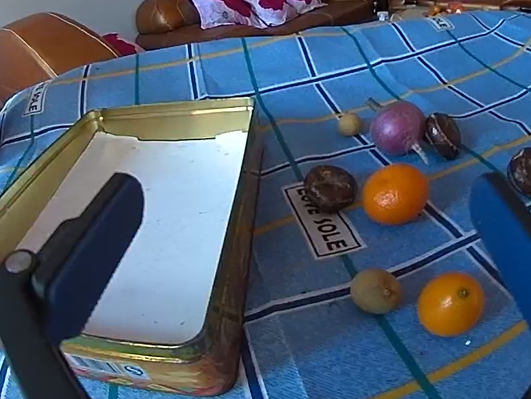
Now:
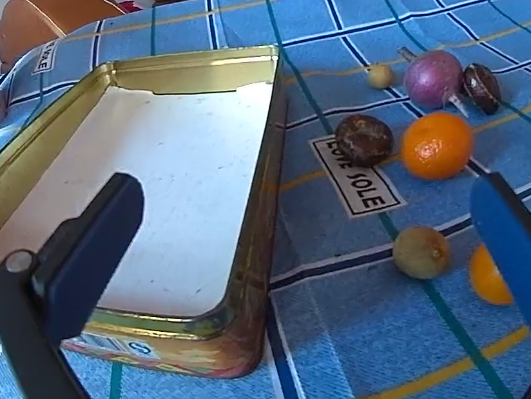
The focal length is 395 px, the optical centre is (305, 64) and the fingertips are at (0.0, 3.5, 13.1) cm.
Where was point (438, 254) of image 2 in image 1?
[388, 293]
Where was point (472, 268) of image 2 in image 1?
[420, 305]
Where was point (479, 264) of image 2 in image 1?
[425, 301]
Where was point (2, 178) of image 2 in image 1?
[3, 220]
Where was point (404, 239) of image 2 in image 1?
[359, 279]
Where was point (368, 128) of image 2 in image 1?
[333, 178]
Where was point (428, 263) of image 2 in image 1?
[380, 300]
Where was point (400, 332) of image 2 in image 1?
[356, 359]
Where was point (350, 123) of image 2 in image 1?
[317, 173]
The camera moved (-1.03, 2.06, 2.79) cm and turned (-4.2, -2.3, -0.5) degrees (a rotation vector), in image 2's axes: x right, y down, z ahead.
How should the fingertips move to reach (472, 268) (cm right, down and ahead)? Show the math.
Match in image 1: (420, 305)
Lens distortion: too large to triangulate
Estimated depth ≈ 14.9 cm
Right of the camera ≈ 7.5 cm
Down from the camera ≈ 9.2 cm
Offset = (right, down, depth) - fingertips = (7.5, 9.2, 14.9) - (0.0, 3.5, 13.1) = (7.5, 5.7, 1.8) cm
Between the fingers? no
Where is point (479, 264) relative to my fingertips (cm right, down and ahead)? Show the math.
Match in image 1: (425, 301)
Lens distortion: too large to triangulate
Estimated depth ≈ 14.5 cm
Right of the camera ≈ 7.6 cm
Down from the camera ≈ 8.8 cm
Offset = (right, down, depth) - fingertips = (7.6, 8.8, 14.5) - (0.0, 3.5, 13.1) = (7.6, 5.3, 1.4) cm
Between the fingers? no
